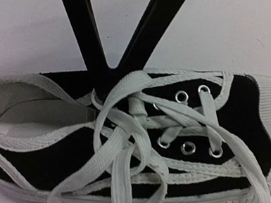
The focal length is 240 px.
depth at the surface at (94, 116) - 5.5 in
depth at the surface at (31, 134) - 6.4 in
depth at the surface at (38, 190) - 4.9 in
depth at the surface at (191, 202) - 4.8 in
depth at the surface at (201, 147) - 5.2 in
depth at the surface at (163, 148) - 5.2 in
